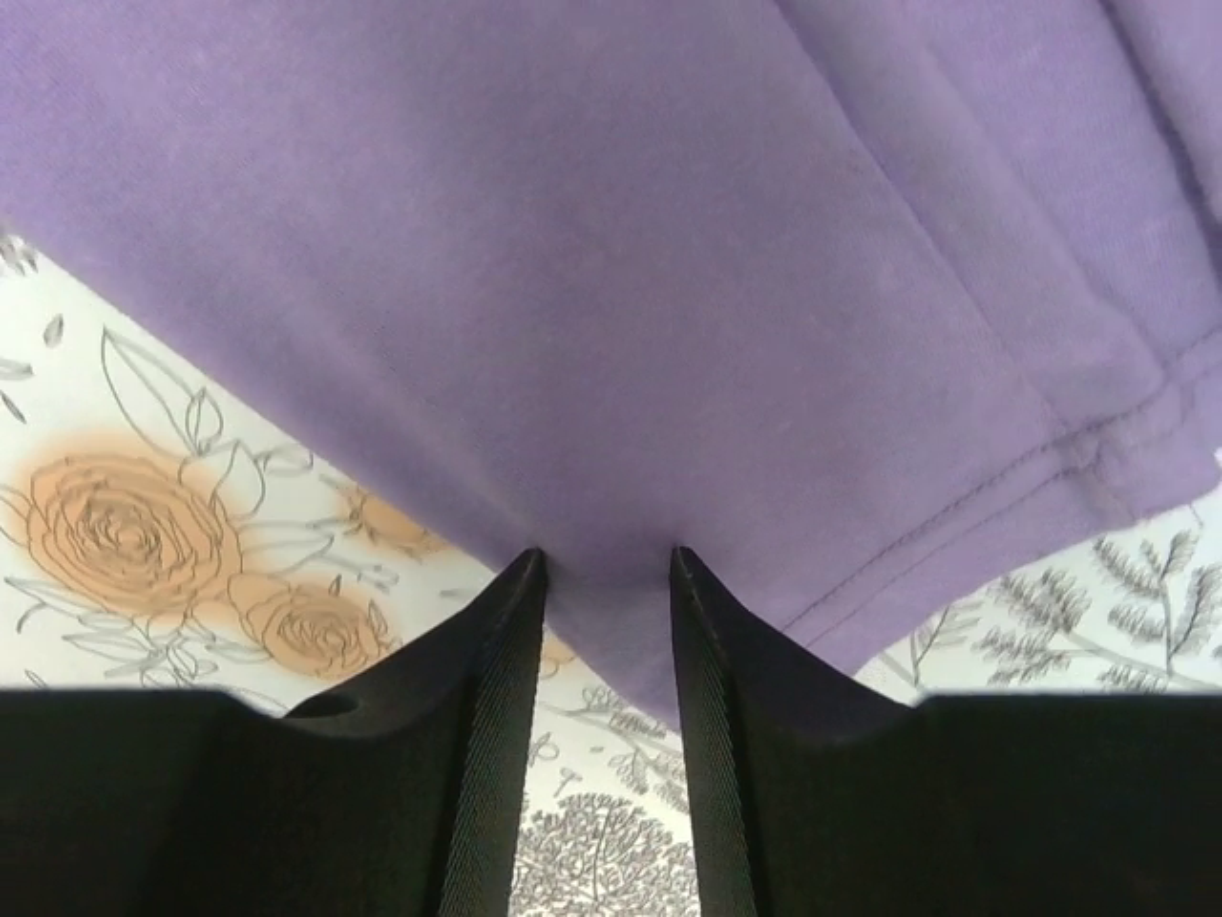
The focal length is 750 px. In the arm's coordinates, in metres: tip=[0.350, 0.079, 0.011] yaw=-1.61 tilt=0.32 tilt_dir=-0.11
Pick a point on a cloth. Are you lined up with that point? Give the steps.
Cloth: pixel (825, 295)
Where the gripper would land: (604, 556)
Gap right in the picture ≈ 0.036 m
Gap up in the picture ≈ 0.053 m
Picture right, in the arm's axes = (cos(yaw), sin(yaw)) = (cos(-1.61), sin(-1.61)) = (-0.039, -0.999)
Picture up, in the arm's axes = (-sin(yaw), cos(yaw)) = (0.999, -0.039)
Move = gap right × picture right + gap up × picture up = 0.036 × (-0.039, -0.999) + 0.053 × (0.999, -0.039) = (0.052, -0.038) m
Goal = tip + move = (0.350, 0.079) + (0.052, -0.038) = (0.402, 0.041) m
Distance to move = √(0.052² + (-0.038)²) = 0.064 m
Lined up (within 0.02 m)? 0.064 ≥ 0.02, so no
